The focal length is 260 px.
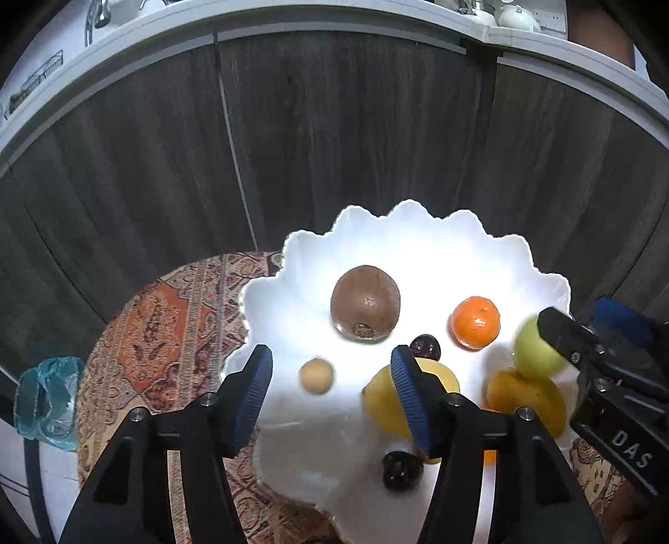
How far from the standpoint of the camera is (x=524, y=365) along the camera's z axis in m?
0.128

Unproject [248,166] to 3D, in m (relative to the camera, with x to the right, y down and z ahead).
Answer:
(-0.118, -0.169, 0.329)

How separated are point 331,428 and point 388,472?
0.052 m

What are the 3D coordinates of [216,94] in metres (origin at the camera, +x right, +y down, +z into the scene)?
(-0.146, -0.240, 0.236)

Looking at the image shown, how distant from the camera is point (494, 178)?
1.271ft

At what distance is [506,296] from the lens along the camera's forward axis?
0.689 feet

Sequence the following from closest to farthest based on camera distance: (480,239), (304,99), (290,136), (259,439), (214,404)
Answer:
(214,404)
(259,439)
(480,239)
(304,99)
(290,136)

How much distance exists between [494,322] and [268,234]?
0.363m

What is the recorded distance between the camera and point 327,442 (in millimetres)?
148

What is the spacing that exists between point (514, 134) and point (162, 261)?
0.647 m

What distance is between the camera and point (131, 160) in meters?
0.245

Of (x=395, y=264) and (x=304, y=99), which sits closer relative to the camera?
(x=395, y=264)

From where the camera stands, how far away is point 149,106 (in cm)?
20.6

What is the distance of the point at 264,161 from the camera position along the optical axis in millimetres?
332

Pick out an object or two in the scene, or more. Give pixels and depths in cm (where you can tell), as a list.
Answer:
- white scalloped bowl (418, 234): 24.3 cm
- brown kiwi (365, 306): 18.3 cm
- patterned cloth (175, 314): 23.8 cm
- yellow lemon (383, 397): 14.1 cm
- yellow mango (539, 397)
- small tan fruit (316, 375): 17.6 cm

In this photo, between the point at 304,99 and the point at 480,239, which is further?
the point at 304,99

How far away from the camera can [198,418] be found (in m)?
0.066

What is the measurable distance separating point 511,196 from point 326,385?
44.2 centimetres
